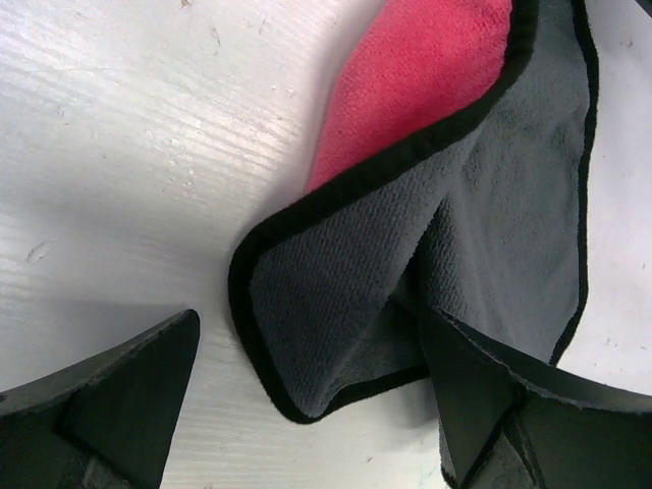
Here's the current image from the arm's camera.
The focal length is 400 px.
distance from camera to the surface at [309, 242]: 0.145 m.
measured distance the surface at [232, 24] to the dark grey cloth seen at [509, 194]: 0.160 m.
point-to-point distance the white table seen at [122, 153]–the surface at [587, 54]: 0.236 m.
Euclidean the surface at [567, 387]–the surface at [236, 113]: 0.127 m.
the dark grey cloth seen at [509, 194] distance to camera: 0.214 m.
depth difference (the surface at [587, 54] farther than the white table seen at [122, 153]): 0.086 m.
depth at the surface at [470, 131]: 0.139 m.
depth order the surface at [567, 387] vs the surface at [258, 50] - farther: The surface at [258, 50].
